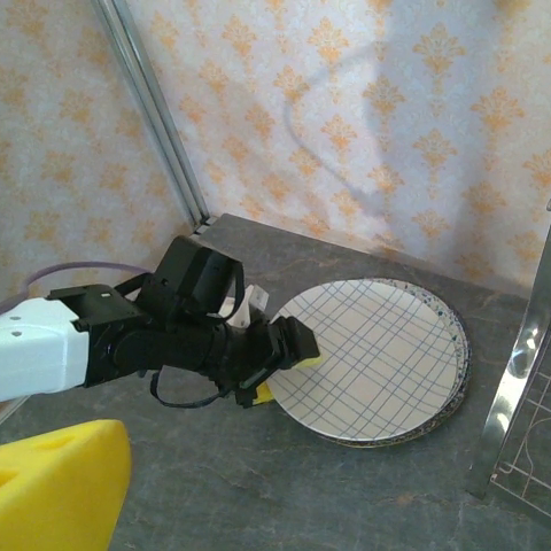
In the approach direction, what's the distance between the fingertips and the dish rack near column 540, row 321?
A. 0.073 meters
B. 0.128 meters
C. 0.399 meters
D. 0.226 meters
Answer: D
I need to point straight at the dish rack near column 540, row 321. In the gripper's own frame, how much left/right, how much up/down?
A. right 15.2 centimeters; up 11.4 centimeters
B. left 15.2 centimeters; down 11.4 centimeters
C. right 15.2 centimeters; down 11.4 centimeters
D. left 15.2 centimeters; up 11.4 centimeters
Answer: C
